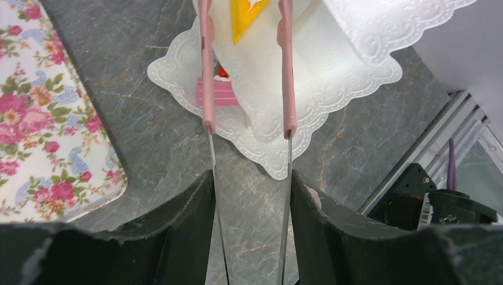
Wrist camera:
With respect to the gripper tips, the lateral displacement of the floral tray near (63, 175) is two hundred thirty-eight millimetres left.
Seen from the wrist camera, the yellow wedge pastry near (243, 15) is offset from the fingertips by eight millimetres left.
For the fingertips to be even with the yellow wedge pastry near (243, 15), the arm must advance one hundred sixty-six millimetres.
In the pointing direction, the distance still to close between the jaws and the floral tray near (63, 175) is ninety-three millimetres.
